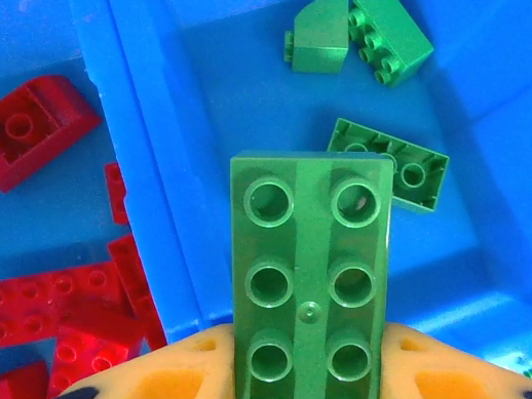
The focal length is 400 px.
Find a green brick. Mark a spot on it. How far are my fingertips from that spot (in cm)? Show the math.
Where the fingertips would meet: at (306, 322), depth ≈ 9.5 cm
Green brick: at (394, 45), depth ≈ 21.4 cm
Forward = object depth - fingertip depth = 21.4 - 9.5 = 11.9 cm
Right of the fingertips ≈ 4.8 cm
Down from the fingertips ≈ -11.0 cm
Distance = √(forward² + right² + down²) = √(11.9² + 4.8² + (-11.0)²) = 16.9 cm
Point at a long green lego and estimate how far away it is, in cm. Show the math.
Position in the image: (309, 211)
Opposite edges: (234, 297), (385, 297)
Apparent size = 385 - 234 = 151 px
True size ≈ 3.0 cm
Distance = focal length · true size / apparent size = 400 · 3.0 / 151 = 7.9 cm
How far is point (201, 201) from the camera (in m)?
0.118
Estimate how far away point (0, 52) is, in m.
0.203
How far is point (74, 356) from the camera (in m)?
0.172
